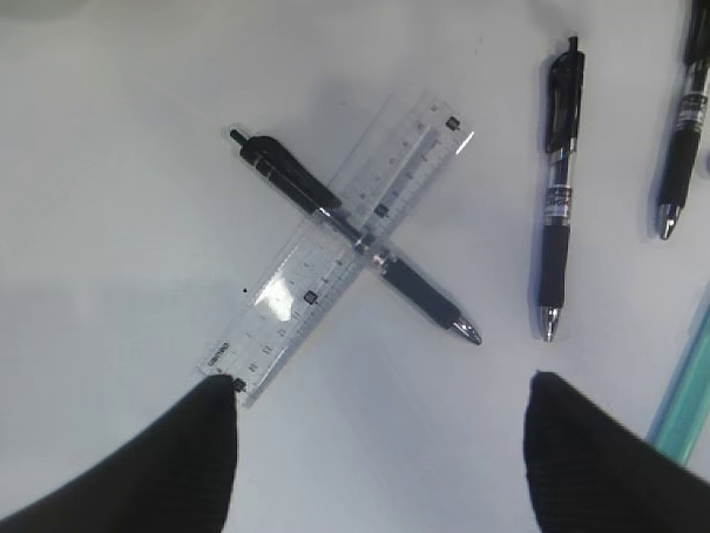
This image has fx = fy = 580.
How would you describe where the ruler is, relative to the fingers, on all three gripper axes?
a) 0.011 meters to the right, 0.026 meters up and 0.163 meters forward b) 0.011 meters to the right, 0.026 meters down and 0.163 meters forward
a)
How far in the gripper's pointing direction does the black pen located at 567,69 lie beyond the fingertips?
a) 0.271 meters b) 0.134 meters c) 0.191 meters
c)
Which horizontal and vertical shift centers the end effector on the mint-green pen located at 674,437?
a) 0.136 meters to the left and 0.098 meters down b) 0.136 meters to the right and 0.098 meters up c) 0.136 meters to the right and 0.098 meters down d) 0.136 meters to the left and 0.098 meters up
c)
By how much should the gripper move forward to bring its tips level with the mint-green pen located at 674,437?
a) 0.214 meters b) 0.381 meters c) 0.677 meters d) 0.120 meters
d)
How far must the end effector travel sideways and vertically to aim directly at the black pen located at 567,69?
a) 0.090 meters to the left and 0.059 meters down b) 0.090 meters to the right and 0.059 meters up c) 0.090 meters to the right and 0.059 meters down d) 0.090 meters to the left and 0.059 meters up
b)
